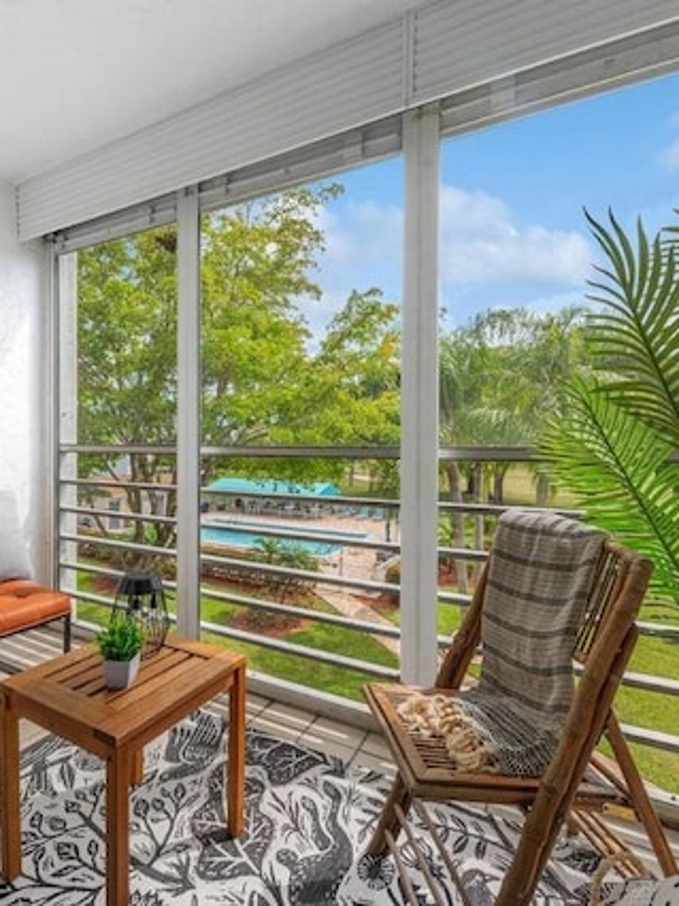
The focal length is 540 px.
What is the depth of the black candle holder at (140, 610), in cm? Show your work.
Edges: (146, 571), (146, 654)
Physical size ≈ 26.2 cm
Apparent size = 654 − 571 = 83 px
Distance from the camera = focal length × physical size / apparent size = 540 × 26.2 / 83 = 170.5 cm
